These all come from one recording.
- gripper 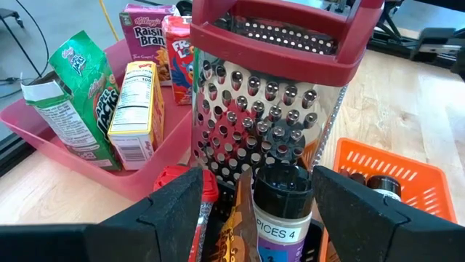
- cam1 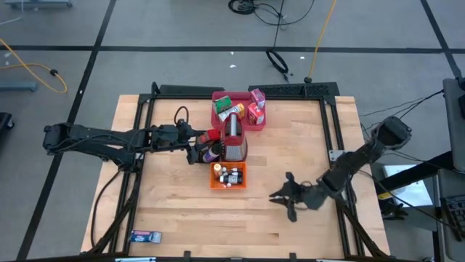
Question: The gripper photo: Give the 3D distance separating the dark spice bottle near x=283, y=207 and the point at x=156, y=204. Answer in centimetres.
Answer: I'd say 11.0 cm.

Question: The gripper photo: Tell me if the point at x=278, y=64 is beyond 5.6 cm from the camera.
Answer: yes

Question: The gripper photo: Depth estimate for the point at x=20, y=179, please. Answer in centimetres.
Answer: Close to 27.4 cm.

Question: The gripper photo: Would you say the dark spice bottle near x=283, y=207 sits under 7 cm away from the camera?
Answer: no

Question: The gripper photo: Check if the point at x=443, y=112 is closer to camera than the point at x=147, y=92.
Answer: no

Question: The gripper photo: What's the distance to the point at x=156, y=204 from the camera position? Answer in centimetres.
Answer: Looks like 6.8 cm.

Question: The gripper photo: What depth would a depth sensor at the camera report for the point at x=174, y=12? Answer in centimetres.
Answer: Roughly 32.0 cm from the viewpoint.

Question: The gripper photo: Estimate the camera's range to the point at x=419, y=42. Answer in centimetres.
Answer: Somewhere near 32.2 cm.

